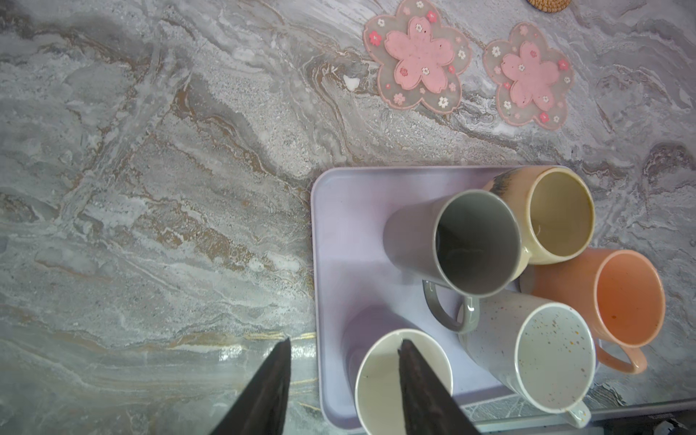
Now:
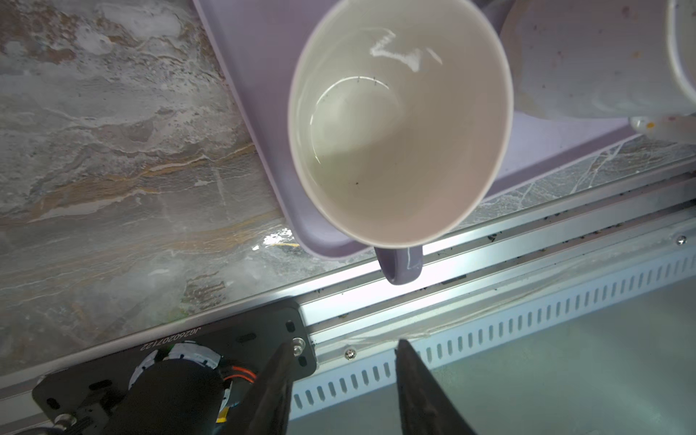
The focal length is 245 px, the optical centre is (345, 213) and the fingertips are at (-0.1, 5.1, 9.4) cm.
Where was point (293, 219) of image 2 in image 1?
[322, 389]
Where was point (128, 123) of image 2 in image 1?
[251, 306]
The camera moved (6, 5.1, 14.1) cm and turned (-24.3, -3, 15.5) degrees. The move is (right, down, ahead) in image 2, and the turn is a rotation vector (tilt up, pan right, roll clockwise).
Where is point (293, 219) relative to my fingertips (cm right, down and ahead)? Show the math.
In image 1: (322, 389)
Lens distortion: small
Corrected for the turn = (322, 389) rotated by (24.3, 3, -15.5) degrees = (365, 262)
Parallax in x = 365 − 293 = 72 px
Pixels from centre = 365 − 345 = 20 px
Depth = (focal length × move right − pixels from centre × move ahead) / parallax = (245 × 6 − 20 × 14.1) / 72 = (1470 − 282) / 72 = 1188 / 72 = 16.5 cm
Right of the camera = (x − centre x) × depth / focal length = (293 − 345) × 16.5 / 245 = -3.5 cm
Down from the camera = (y − centre y) × depth / focal length = (219 − 213) × 16.5 / 245 = 0.4 cm
From the fingertips = (right, down, depth) − fingertips = (-3.5, 0.4, 16.5) − (-0.1, 5.1, 9.4) = (-3.4, -4.7, 7.1) cm
Would closing now pinch that exact spot? no
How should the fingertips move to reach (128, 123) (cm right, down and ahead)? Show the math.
In image 1: (251, 306)
Lens distortion: small
Corrected for the turn = (251, 306) rotated by (24.3, 3, -15.5) degrees = (284, 216)
Parallax in x = 284 − 128 = 156 px
Pixels from centre = 284 − 345 = -61 px
Depth = (focal length × move right − pixels from centre × move ahead) / parallax = (245 × 6 − (-61) × 14.1) / 156 = (1470 − (-860.1)) / 156 = 2330.1 / 156 = 14.9 cm
Right of the camera ≈ -13.2 cm
Down from the camera ≈ -5.2 cm
From the fingertips = (right, down, depth) − fingertips = (-13.2, -5.2, 14.9) − (-0.1, 5.1, 9.4) = (-13.1, -10.3, 5.5) cm
Would closing now pinch that exact spot? no
